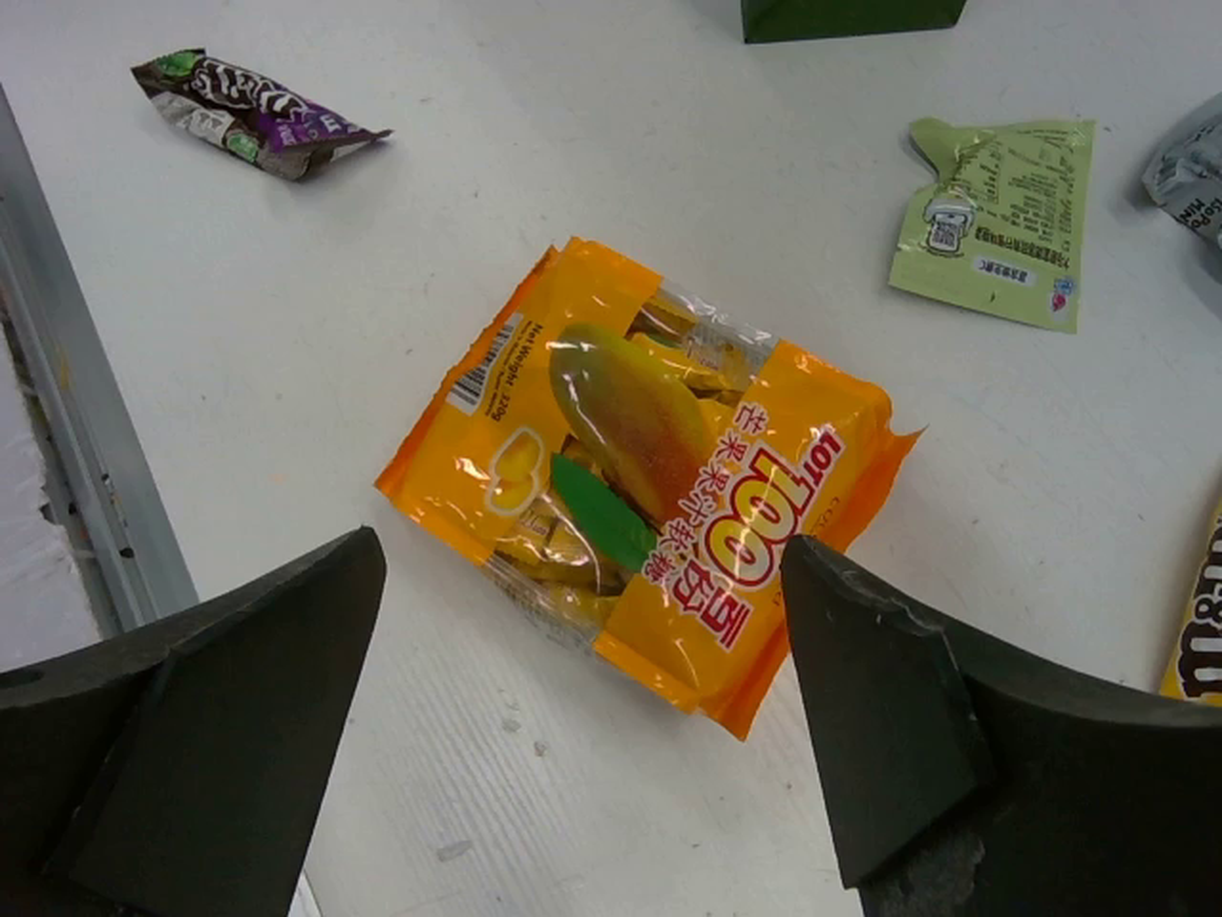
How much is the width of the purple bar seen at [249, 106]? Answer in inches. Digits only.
1.7

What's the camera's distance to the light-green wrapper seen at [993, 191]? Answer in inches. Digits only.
13.3

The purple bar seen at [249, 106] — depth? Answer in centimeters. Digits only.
37.7

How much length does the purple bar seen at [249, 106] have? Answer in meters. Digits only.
0.113

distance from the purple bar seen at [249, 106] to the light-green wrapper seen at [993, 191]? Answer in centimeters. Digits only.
36.6

